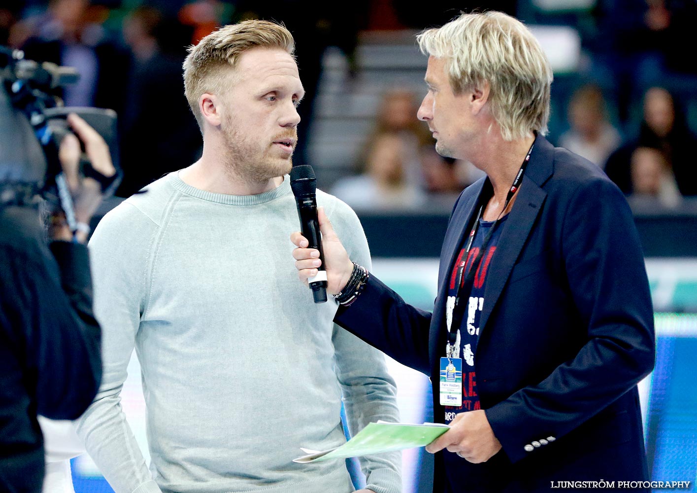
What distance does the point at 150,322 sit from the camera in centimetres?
398

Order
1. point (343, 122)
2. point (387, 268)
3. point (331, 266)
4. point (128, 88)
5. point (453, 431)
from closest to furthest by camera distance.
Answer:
point (453, 431), point (331, 266), point (387, 268), point (128, 88), point (343, 122)

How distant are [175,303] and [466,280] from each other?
724mm

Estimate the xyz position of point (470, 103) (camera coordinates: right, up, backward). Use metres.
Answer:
(0.31, 0.37, -4.10)

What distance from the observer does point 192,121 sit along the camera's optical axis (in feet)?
35.0

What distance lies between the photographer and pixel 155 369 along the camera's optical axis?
397cm

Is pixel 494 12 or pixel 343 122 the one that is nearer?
pixel 494 12

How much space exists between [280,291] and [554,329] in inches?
29.2

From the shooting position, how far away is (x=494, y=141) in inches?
161

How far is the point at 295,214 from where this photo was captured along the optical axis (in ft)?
14.1

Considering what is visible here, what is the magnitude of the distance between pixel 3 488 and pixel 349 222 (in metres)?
1.90

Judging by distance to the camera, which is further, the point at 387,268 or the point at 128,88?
the point at 128,88

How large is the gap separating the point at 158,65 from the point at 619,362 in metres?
8.01

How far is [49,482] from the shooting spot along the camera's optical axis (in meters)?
4.49

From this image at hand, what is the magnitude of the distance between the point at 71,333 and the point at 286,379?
1215mm

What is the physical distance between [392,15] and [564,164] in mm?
11814

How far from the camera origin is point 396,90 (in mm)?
13516

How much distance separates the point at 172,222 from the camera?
4.04 m

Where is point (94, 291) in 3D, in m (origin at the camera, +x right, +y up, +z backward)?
(-0.59, -0.10, -3.73)

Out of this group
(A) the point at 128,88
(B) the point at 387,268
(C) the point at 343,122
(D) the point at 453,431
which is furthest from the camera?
(C) the point at 343,122

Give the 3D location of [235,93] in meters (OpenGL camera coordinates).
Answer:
(-0.29, 0.39, -4.14)

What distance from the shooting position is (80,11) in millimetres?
13437

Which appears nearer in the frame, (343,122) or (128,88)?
(128,88)
